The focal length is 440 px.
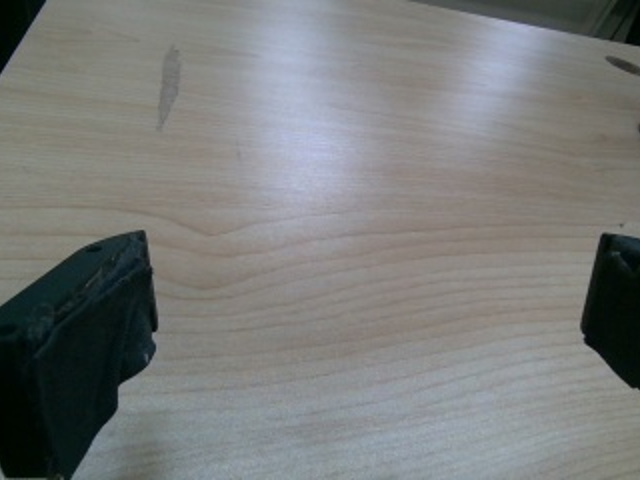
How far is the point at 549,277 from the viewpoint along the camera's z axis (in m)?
0.188

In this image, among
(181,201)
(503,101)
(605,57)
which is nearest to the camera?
(181,201)

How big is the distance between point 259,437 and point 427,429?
0.161 ft

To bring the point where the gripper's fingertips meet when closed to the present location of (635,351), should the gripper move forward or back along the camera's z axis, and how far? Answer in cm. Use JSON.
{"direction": "back", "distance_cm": 3.6}

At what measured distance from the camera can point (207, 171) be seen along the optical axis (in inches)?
7.42

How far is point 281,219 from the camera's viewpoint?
177 mm

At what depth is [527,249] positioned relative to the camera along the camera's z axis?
0.199m

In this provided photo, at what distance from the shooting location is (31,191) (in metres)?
0.159

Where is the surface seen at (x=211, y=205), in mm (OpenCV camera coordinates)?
(-44, -14, 174)

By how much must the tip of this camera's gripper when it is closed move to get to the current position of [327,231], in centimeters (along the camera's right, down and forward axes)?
(-0.8, -0.6, 6.7)

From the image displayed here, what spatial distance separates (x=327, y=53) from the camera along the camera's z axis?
0.309m

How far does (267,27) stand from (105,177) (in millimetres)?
201

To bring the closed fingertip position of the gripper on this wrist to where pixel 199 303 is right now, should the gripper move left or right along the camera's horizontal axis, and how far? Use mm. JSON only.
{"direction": "left", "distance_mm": 50}

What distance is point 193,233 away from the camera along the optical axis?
0.161m

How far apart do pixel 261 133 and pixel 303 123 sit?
2.8cm

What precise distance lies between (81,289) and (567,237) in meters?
0.217

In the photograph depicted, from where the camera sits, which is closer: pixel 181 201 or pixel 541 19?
pixel 181 201

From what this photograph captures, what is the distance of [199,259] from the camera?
153 mm

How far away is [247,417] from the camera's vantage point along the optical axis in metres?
0.119

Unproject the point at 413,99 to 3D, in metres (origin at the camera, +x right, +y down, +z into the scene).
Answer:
(0.062, -0.094, 0.288)

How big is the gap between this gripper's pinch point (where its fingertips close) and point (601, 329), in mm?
54

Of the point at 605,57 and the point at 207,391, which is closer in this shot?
the point at 207,391

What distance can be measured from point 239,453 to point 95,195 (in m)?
0.110

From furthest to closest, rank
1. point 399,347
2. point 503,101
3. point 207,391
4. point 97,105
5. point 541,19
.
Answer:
point 541,19 → point 503,101 → point 97,105 → point 399,347 → point 207,391

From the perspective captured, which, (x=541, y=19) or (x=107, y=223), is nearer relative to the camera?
(x=107, y=223)

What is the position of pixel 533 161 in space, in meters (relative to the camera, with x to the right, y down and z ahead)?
(0.130, -0.048, 0.263)

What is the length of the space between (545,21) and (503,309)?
1.894 metres
